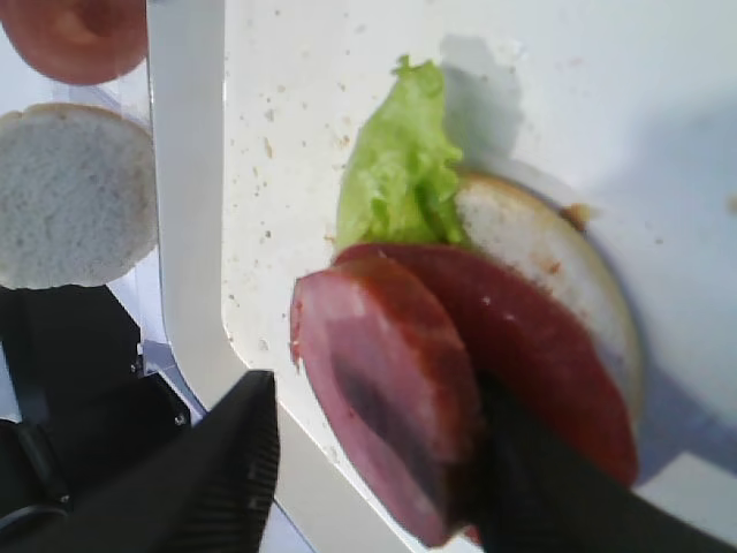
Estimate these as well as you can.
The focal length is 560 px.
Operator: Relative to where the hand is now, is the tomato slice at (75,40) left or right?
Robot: Left
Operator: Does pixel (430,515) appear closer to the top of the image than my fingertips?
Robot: No
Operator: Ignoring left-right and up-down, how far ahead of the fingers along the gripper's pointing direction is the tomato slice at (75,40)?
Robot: 0.114 m
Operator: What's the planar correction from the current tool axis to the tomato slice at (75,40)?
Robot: Left by 0.102 m, up by 0.072 m
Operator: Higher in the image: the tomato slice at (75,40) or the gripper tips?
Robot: The tomato slice at (75,40)
